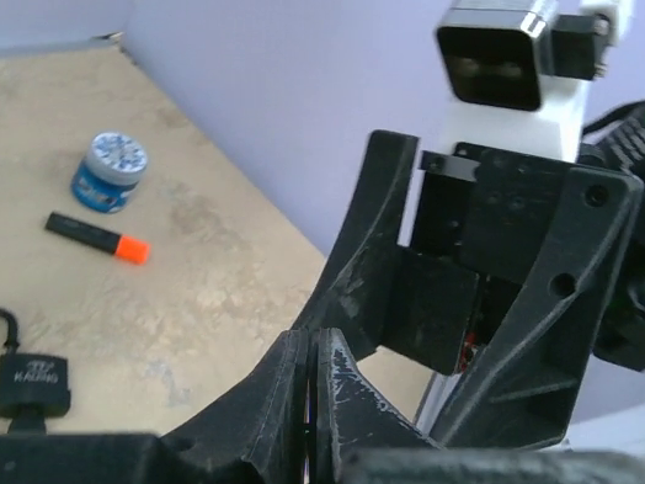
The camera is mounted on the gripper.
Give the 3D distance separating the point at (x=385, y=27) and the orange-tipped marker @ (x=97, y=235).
43.9cm
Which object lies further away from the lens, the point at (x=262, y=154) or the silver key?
Not visible
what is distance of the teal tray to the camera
Not found
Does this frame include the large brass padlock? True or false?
False
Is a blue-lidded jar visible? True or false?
True
